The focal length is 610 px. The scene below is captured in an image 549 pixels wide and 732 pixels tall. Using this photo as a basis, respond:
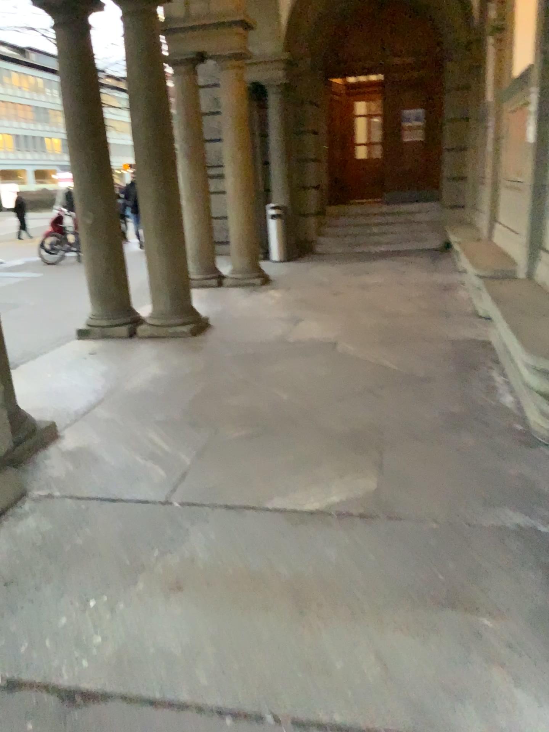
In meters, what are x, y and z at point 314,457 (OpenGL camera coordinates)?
(0.22, -0.53, -3.20)

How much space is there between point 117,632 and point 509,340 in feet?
8.59

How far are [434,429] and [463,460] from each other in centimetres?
40

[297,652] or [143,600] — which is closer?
[297,652]

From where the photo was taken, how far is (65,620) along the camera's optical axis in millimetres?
2133

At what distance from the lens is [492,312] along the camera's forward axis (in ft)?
13.4

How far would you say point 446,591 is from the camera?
7.08 feet

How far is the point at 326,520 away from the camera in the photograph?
2.63 metres

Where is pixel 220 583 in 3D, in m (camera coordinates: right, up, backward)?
(-0.20, -0.85, -2.28)

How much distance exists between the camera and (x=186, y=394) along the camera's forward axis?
4234 mm

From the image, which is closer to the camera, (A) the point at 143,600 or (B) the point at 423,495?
(A) the point at 143,600

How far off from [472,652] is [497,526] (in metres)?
0.72

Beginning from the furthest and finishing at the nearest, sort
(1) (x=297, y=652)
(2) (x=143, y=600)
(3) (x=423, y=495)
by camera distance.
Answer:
(3) (x=423, y=495), (2) (x=143, y=600), (1) (x=297, y=652)

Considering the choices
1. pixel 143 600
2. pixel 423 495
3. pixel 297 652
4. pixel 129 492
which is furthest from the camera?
pixel 129 492

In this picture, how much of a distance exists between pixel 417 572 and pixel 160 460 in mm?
1547

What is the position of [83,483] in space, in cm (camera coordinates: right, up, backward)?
(-96, -63, -307)

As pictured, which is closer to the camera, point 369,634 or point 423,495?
point 369,634

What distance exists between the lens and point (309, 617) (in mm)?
2084

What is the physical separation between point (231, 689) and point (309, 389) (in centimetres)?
252

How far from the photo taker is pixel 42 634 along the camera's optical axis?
207 cm

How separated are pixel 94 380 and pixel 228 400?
4.00ft

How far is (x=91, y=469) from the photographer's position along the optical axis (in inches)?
127

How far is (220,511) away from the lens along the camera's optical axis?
2.75 metres
